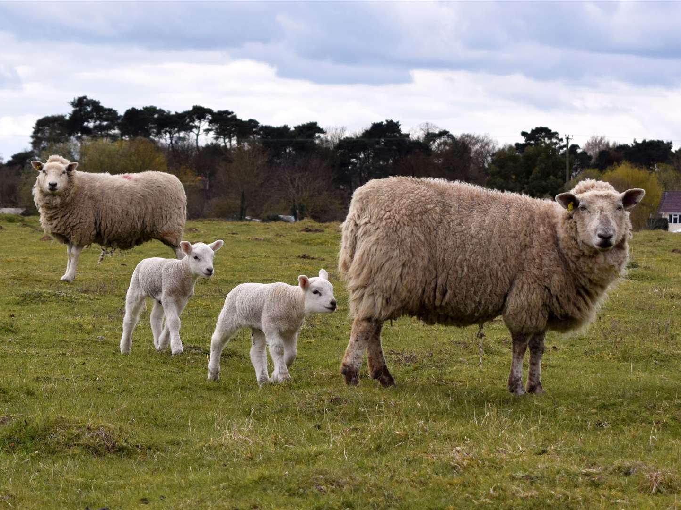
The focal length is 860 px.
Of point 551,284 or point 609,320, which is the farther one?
point 609,320

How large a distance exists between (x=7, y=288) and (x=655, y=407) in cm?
1297

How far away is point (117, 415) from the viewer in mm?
8147

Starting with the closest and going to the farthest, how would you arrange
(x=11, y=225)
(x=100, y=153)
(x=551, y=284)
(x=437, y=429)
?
1. (x=437, y=429)
2. (x=551, y=284)
3. (x=11, y=225)
4. (x=100, y=153)

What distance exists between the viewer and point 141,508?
19.4ft

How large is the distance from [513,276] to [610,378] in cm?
216

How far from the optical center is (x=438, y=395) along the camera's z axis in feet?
29.2

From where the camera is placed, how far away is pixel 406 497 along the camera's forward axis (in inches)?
233

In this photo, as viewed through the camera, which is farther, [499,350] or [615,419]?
[499,350]

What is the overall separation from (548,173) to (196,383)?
2057 inches

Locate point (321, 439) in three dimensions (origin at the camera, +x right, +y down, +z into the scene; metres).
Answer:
(-0.16, 1.57, 7.30)

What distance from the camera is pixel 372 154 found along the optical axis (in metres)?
70.3

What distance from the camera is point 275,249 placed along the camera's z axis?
26.4 meters

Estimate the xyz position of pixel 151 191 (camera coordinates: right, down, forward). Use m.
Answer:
(-4.31, -1.46, 19.47)

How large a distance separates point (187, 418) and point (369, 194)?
320 cm

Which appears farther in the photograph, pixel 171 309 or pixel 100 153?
pixel 100 153

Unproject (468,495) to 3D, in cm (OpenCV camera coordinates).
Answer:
(89, 167, 593)

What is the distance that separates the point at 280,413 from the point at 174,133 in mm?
71733

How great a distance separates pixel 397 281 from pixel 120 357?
415cm

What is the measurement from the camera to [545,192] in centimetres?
5784

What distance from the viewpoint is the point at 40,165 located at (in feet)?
63.9

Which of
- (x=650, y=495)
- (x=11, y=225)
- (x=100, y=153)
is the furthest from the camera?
(x=100, y=153)

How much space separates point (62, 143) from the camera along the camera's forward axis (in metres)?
63.7
